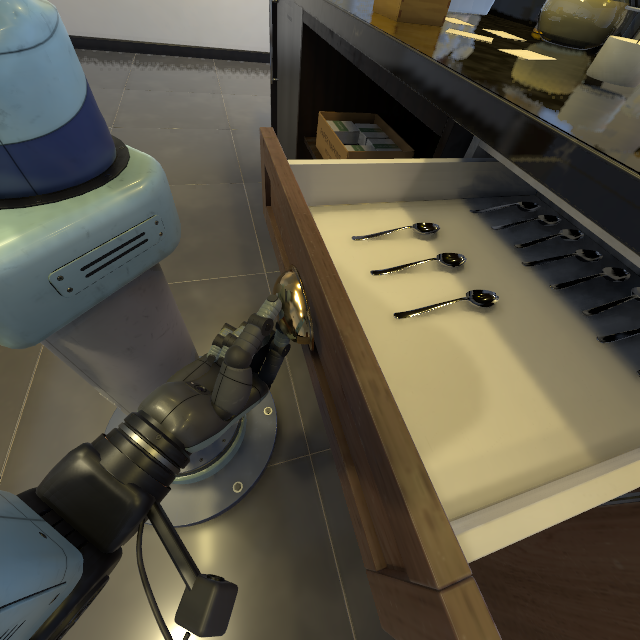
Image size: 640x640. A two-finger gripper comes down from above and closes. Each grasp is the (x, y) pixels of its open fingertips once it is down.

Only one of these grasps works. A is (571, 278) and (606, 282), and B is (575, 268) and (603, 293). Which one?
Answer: B

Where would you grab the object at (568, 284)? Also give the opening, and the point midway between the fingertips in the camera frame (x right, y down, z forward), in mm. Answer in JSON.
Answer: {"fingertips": [[577, 274], [594, 288]], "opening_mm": 27, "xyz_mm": [370, -54, 402]}

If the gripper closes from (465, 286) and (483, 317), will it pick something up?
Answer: Yes

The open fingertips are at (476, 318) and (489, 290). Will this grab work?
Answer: Yes

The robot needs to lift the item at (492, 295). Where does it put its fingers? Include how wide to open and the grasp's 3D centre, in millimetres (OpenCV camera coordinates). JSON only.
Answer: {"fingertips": [[449, 296], [460, 314]], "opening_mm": 27, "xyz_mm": [160, -18, 344]}

